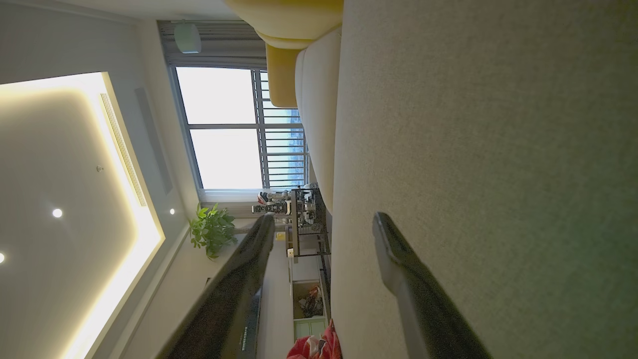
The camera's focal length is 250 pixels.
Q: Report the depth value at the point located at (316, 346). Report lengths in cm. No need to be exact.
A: 53
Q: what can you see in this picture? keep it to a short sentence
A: there's a window, a leafy plant, a beige sofa-like surface, some yellow cushions, a lit ceiling, something red and two dark gripper fingers.
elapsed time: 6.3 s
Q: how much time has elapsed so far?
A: 6.3 seconds
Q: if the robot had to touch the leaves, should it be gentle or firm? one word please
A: gentle
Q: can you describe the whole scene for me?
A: it's a room seen sideways, with the ceiling on the left and a big beige fabric surface filling the right. a bright window with bars sits near the top, with greenery and some cluttered items close by. two dark gripper fingers reach in from the bottom.
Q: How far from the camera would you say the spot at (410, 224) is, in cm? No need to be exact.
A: 18
